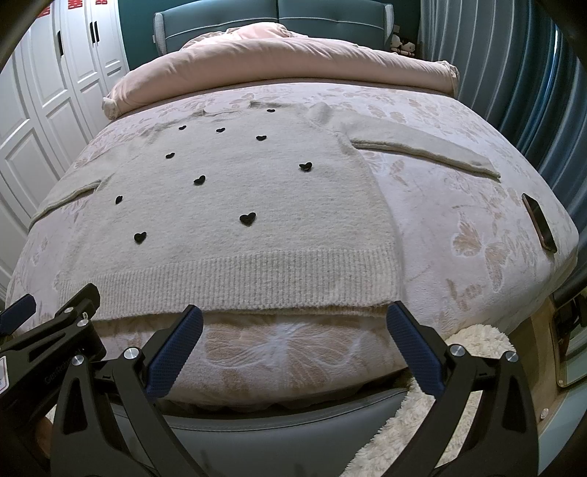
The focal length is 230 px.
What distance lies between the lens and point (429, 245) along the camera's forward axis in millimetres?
248

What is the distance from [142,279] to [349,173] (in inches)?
12.06

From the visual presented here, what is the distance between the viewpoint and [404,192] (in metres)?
0.306

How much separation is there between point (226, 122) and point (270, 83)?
14.66 inches

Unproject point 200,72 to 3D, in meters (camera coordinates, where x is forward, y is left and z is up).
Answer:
(0.617, 0.348, 0.634)

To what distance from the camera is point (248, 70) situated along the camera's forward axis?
25.78 inches

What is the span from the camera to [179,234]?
25.2cm

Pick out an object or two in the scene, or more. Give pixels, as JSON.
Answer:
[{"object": "phone", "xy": [538, 221]}]

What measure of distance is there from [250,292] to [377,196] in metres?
0.196

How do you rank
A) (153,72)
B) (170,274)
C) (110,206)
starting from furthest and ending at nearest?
1. (153,72)
2. (110,206)
3. (170,274)

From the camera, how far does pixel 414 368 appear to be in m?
0.074

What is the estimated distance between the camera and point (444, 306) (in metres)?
0.204

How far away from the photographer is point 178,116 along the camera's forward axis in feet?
1.730

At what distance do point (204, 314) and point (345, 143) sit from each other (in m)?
0.335

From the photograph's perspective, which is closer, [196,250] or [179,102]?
[196,250]

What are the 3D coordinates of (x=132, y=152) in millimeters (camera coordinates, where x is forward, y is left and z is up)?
(396, 373, 204)

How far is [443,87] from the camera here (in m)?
0.763

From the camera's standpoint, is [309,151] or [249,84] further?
[249,84]
